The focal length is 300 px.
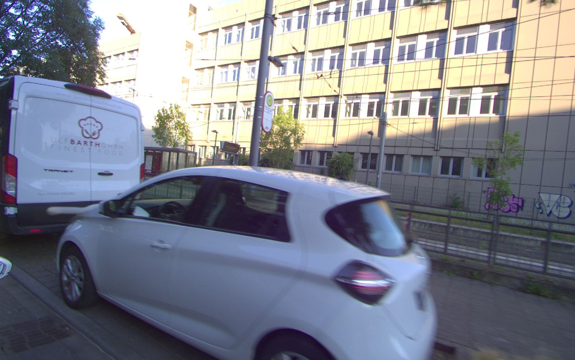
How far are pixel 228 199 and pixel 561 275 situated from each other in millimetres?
5790

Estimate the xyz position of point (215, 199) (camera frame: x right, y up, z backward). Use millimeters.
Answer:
(-604, -86, -2421)

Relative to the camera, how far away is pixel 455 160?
23248 mm

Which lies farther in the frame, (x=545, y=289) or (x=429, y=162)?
(x=429, y=162)

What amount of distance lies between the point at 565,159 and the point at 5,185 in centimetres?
2722

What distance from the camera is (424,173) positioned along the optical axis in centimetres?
2436

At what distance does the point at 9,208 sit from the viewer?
3.81 meters

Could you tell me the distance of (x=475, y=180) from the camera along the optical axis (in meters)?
22.2

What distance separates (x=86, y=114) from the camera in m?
4.55

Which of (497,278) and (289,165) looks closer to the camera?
(497,278)

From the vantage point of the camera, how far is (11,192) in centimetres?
388

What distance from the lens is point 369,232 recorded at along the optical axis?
2474 millimetres

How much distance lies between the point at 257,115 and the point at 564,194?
2231 cm

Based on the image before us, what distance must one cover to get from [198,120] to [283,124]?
19771 millimetres

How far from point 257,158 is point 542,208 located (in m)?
21.7

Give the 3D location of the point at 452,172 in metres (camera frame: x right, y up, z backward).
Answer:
(12.88, 1.21, -23.31)

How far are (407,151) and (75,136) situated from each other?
80.2 ft

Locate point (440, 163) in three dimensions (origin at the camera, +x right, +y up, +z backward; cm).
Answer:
(1224, 188, -2375)

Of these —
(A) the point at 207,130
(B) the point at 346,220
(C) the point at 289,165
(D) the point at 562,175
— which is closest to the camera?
(B) the point at 346,220

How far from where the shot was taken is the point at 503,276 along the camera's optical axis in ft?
16.6

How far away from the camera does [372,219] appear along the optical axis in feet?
8.19

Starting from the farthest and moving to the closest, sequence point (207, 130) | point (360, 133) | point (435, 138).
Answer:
point (207, 130), point (360, 133), point (435, 138)

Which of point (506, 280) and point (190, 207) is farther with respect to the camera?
point (506, 280)
